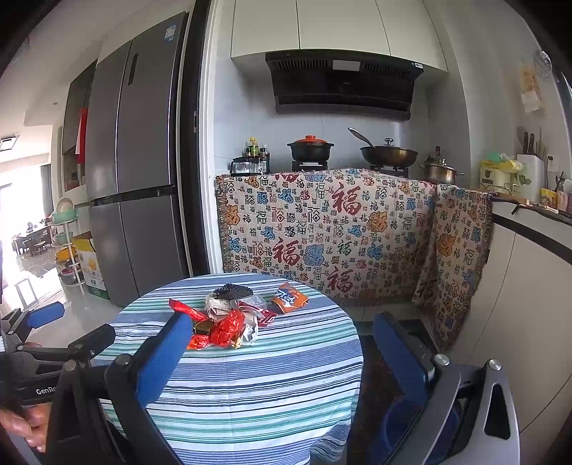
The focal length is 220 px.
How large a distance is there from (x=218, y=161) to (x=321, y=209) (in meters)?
0.508

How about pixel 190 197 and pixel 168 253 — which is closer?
pixel 190 197

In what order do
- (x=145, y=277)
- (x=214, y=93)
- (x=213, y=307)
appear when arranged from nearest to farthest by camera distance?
1. (x=213, y=307)
2. (x=214, y=93)
3. (x=145, y=277)

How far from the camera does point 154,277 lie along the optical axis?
3.553 ft

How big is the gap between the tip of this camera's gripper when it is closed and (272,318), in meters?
0.418

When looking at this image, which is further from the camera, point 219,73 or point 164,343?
point 219,73

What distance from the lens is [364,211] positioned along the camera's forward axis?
83.8 cm

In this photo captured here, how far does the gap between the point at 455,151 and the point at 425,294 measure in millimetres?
836

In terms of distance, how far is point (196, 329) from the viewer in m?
0.430

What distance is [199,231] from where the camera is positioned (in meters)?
0.925

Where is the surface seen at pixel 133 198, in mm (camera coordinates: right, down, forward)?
(-785, -258, 954)

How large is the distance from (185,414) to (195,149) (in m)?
0.899

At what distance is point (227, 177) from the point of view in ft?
2.913

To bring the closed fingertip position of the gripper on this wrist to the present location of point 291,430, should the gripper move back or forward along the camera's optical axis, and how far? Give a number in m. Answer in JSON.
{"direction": "forward", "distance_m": 0.127}

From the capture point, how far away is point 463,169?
2.704 feet

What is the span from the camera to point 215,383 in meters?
0.348

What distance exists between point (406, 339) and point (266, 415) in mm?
327

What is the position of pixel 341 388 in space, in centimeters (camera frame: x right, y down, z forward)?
(11.2, 26.3, 33.5)

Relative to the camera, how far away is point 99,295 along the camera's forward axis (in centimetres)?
136.4

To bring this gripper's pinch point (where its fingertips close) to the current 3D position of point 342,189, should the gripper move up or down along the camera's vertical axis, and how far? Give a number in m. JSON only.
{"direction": "up", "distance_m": 0.263}

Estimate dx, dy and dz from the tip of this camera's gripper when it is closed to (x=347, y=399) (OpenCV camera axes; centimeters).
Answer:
(11.6, 23.5, 18.2)

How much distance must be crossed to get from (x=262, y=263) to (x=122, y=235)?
0.858 meters

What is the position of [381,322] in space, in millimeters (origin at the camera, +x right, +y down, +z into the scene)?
(51, 39, 100)

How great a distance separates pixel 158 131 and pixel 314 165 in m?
0.812

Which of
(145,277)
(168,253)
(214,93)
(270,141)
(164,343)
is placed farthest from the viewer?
(270,141)

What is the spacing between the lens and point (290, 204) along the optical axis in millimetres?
880

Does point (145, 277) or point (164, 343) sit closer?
point (164, 343)
